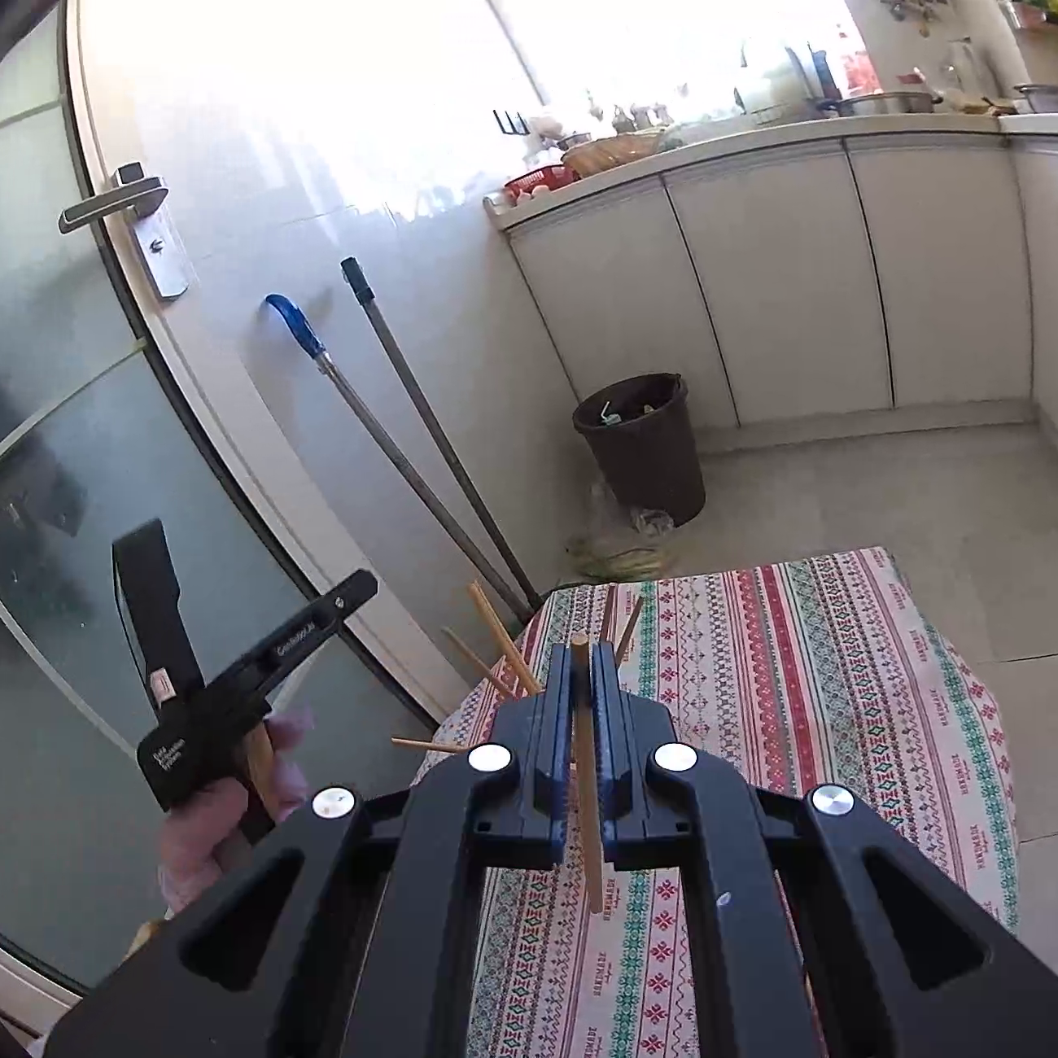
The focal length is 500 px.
Compared with the right side of the image, does the left side show less or more of the striped cloth at (805,674)? less
Suppose the robot wants the striped cloth at (805,674) dead centre in its view. Should it rotate the camera left or right? right
